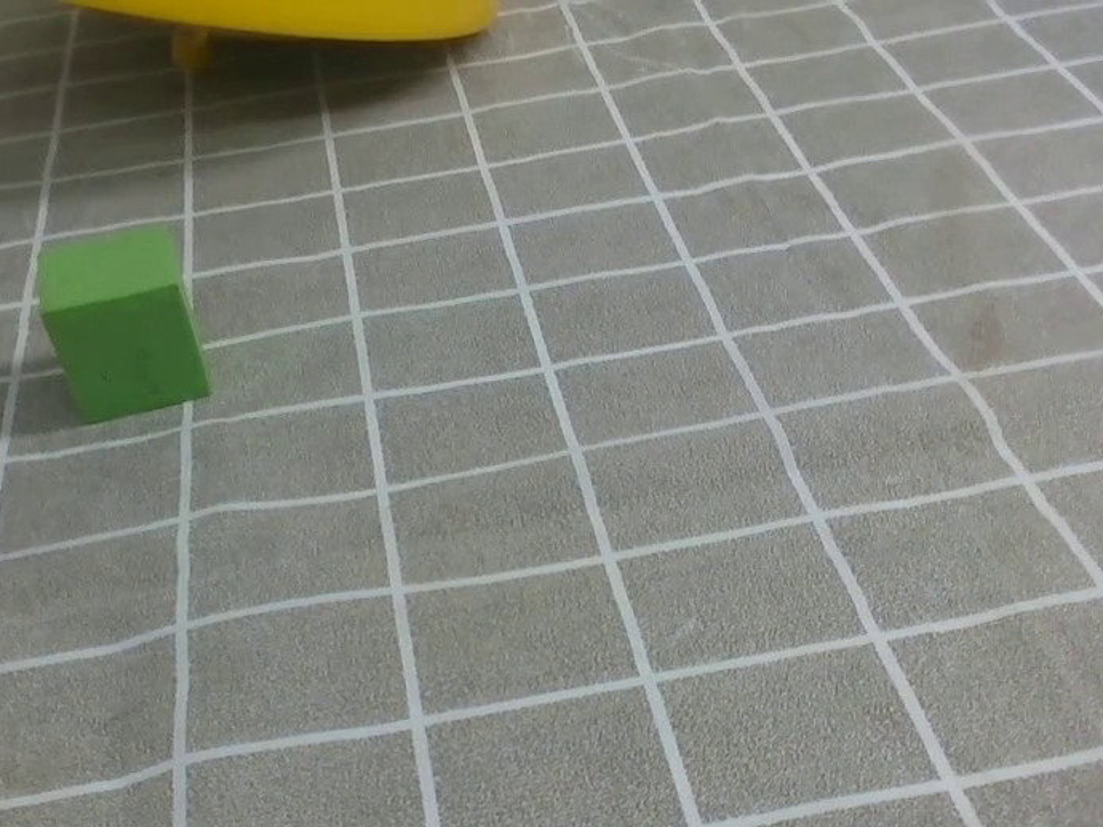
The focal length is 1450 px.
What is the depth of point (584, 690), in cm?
30.1
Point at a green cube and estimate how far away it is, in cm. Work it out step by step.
Location: (112, 301)
Edges: (97, 237), (140, 411)
Span in pixels = sqrt((140 - 97)^2 + (411 - 237)^2) = 179 px
Real span ≈ 4.8 cm
Depth = focal length * real span / span in pixels = 1450 * 4.8 / 179 = 38.9 cm
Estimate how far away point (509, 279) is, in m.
0.429
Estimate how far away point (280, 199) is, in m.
0.484
